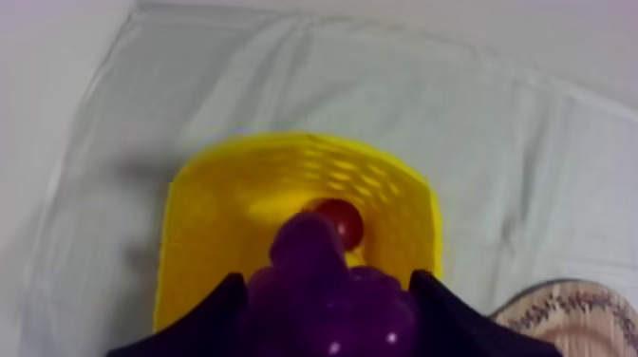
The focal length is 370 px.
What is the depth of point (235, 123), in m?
0.387
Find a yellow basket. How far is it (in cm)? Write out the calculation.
Location: (213, 189)
Edges: (162, 240), (435, 193)
Apparent size = √((435 − 162)² + (240 − 193)²) = 277 px
True size ≈ 19.5 cm
Distance = focal length × true size ÷ apparent size = 370 × 19.5 ÷ 277 = 26.0 cm
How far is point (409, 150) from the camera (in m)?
0.380
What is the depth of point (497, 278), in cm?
34.5
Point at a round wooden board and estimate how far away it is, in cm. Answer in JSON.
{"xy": [570, 318], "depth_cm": 32.7}
